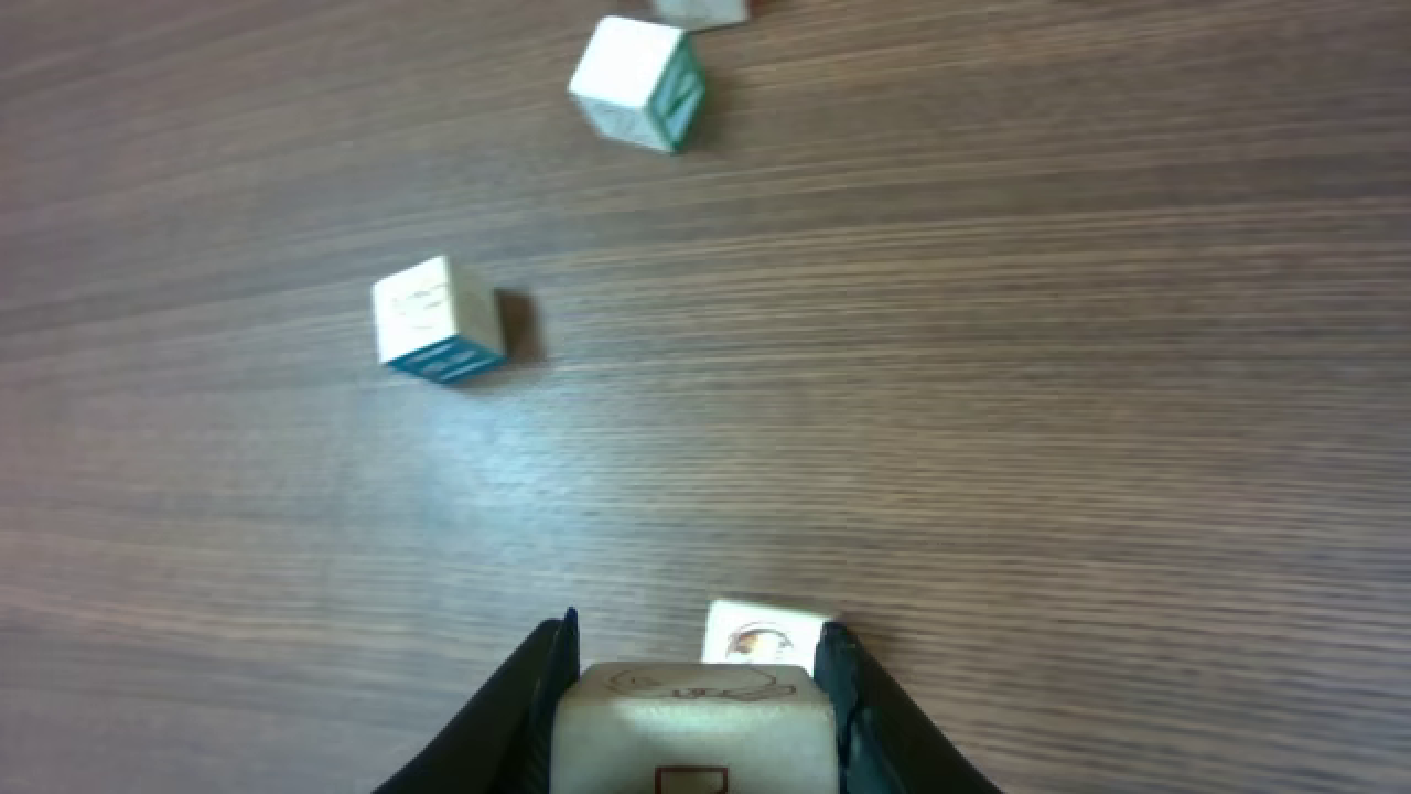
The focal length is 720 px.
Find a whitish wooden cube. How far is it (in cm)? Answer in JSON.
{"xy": [669, 728], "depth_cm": 7.5}
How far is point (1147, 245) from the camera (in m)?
0.204
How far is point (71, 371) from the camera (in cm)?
32.4
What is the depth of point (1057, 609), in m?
0.189
